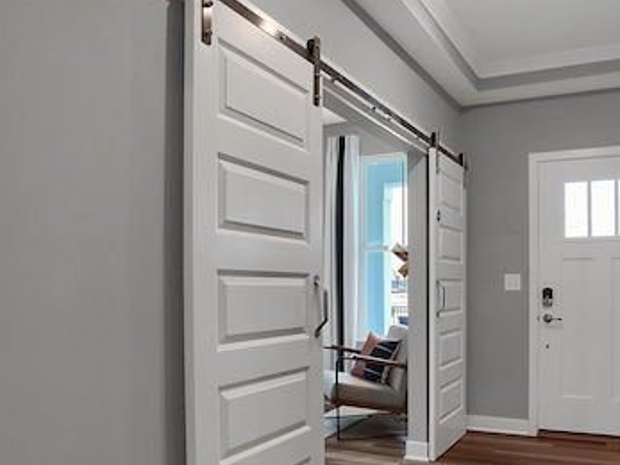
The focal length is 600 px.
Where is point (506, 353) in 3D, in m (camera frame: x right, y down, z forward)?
(1.53, 0.94, 4.47)

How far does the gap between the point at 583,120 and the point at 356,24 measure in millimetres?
2245

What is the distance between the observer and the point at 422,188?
12.8ft

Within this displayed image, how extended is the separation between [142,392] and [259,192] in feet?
2.48

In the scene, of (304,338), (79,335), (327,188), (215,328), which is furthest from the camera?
(327,188)

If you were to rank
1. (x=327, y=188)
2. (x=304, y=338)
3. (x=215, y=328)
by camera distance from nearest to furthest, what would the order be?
(x=215, y=328) < (x=304, y=338) < (x=327, y=188)

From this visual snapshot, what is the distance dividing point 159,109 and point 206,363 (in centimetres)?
75

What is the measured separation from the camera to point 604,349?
4.17m

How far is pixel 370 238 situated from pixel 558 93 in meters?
2.52

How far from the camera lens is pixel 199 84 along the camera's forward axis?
185 cm

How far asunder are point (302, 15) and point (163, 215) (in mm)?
1181

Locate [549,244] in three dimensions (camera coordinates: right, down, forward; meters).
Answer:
(1.84, 0.09, 4.43)

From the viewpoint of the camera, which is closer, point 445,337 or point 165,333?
point 165,333

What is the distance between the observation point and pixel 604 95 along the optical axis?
14.1ft

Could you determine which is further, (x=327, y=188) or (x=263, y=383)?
(x=327, y=188)

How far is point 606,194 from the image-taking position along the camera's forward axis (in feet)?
14.0

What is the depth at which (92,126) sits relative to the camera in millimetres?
1612

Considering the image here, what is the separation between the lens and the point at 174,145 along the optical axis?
6.12 ft

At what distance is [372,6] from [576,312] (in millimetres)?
2689

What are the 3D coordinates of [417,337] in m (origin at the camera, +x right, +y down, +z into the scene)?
(0.70, 0.69, 3.82)

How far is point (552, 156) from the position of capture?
4.44 m

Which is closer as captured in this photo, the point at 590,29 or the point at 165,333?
the point at 165,333

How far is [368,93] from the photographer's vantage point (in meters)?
3.06
